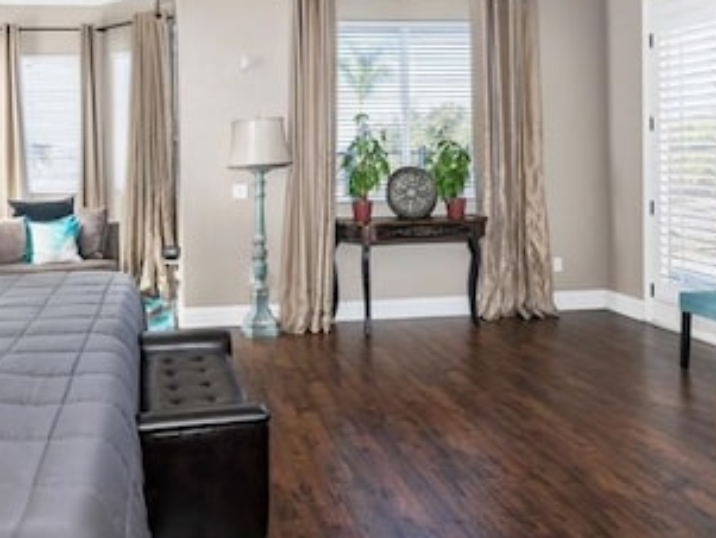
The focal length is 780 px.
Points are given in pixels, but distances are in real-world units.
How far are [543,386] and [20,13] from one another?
19.8 ft

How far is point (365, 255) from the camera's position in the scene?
5.90 metres

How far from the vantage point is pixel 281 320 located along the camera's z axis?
598cm

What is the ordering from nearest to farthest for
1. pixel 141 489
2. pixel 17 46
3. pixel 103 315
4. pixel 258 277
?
pixel 141 489, pixel 103 315, pixel 258 277, pixel 17 46

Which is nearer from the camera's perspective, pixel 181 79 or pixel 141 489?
pixel 141 489

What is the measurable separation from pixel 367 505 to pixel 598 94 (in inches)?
183

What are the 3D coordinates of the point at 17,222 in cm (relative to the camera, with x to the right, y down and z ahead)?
(-281, -38, 616)

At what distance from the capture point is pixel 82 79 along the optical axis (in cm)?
729

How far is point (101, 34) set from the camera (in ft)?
24.2

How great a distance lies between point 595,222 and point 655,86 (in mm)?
1219

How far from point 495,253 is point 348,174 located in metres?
1.35

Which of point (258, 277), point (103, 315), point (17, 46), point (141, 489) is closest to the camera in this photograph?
point (141, 489)

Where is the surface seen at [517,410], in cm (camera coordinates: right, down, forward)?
(79, 71, 423)

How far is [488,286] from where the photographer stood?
643cm

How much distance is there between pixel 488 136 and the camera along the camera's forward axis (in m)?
6.30

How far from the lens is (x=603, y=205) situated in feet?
22.1

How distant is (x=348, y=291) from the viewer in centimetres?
628

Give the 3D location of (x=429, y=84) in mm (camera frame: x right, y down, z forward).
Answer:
(552, -1479, 6289)

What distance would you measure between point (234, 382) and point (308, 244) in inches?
121

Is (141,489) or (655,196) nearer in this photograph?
(141,489)

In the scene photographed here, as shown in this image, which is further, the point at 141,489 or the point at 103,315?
the point at 103,315

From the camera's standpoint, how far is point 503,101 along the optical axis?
628 cm

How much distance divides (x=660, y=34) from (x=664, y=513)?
4.00 m
